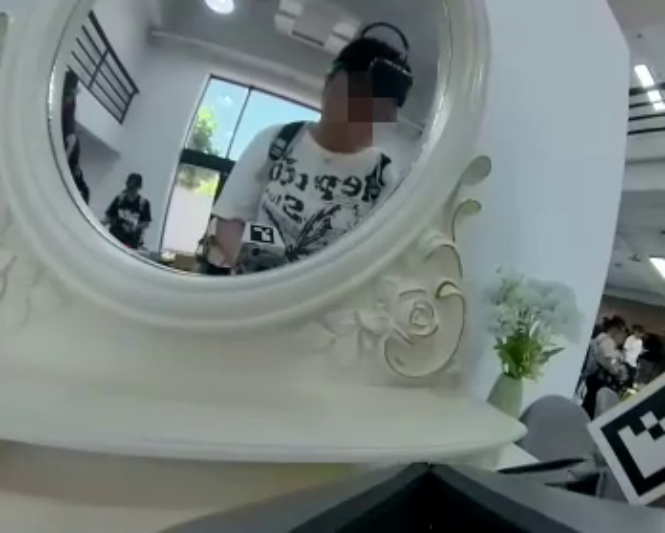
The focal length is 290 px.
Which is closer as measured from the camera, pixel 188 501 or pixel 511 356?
pixel 188 501

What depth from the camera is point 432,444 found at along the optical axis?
0.714 ft

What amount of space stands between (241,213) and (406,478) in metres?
0.276

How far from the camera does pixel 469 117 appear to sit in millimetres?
323

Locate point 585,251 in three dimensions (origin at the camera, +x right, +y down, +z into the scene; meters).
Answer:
(0.538, -0.060, 0.476)

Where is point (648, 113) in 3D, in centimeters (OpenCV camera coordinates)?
(240.4, -148.8, 139.8)

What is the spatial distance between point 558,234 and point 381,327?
406mm

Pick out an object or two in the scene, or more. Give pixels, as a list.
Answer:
- oval mirror [249,83]

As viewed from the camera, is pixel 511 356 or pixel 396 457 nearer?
pixel 396 457

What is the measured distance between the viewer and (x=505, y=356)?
34.2cm

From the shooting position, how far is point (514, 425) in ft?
0.831

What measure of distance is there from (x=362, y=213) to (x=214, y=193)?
0.148 m

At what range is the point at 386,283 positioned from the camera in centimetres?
31.9

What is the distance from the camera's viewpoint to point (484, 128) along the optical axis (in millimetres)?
361

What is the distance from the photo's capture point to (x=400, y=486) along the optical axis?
72 millimetres

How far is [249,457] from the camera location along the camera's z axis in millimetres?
206

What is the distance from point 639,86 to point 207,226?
3162mm
